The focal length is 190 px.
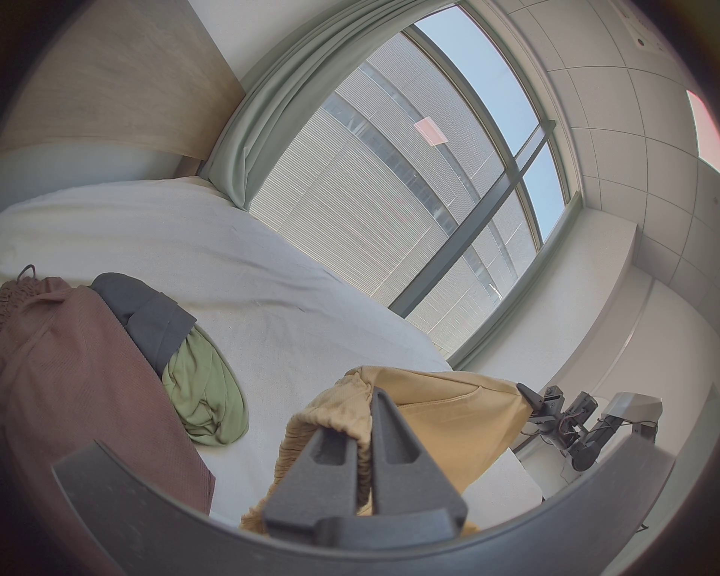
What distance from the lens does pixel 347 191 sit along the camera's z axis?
1090 millimetres

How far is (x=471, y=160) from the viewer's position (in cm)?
120.1

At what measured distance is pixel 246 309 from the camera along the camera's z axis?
1.208 ft

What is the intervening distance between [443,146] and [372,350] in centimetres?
139.3

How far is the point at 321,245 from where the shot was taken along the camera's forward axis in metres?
1.20

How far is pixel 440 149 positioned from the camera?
1108mm

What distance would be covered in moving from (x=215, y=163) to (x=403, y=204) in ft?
3.66

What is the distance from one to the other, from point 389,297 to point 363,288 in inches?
9.71

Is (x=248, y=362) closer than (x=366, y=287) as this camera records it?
Yes

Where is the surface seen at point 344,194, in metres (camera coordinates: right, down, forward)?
(-0.094, -0.562, 1.089)

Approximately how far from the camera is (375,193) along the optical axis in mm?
1144

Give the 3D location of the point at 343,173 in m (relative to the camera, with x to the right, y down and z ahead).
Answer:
(-0.094, -0.669, 1.031)

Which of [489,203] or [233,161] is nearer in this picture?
[233,161]

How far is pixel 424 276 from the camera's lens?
1.49 m

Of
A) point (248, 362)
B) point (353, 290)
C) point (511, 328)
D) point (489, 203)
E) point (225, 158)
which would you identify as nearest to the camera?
point (248, 362)

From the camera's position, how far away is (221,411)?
0.553 ft

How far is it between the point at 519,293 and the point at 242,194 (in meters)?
2.44

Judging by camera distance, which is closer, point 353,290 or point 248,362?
point 248,362

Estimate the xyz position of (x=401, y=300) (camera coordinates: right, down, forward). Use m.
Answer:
(0.340, 0.096, 1.553)

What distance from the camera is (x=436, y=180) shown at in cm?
121.6

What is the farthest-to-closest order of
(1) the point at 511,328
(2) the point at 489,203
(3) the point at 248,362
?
(1) the point at 511,328, (2) the point at 489,203, (3) the point at 248,362

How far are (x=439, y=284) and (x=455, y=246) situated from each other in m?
0.33

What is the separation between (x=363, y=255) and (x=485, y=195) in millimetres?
1174
